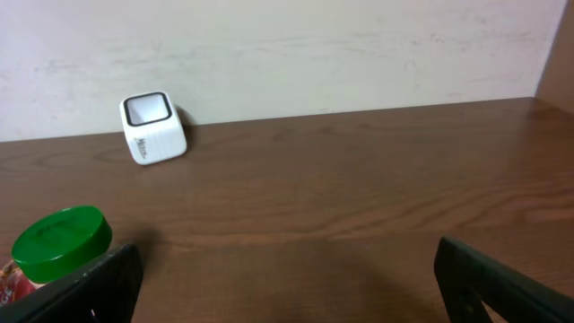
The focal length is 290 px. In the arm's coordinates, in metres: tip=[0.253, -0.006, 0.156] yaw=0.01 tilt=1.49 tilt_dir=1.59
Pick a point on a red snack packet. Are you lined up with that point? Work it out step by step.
Red snack packet: pixel (16, 286)
Where the gripper would land, going straight down: below the picture
Gap right in the picture ≈ -0.265 m
Gap up in the picture ≈ 0.110 m
Picture right, in the arm's axes = (cos(yaw), sin(yaw)) = (cos(0.01), sin(0.01)) = (1.000, 0.010)
Picture up, in the arm's axes = (-sin(yaw), cos(yaw)) = (-0.010, 1.000)
Move = gap right * picture right + gap up * picture up = -0.265 * (1.000, 0.010) + 0.110 * (-0.010, 1.000) = (-0.266, 0.107) m
Goal = tip + move = (0.253, -0.006) + (-0.266, 0.107) = (-0.013, 0.101) m
Length of the move = sqrt((-0.266)^2 + 0.107^2) = 0.287 m
Lined up (within 0.02 m)? 0.287 >= 0.02, so no
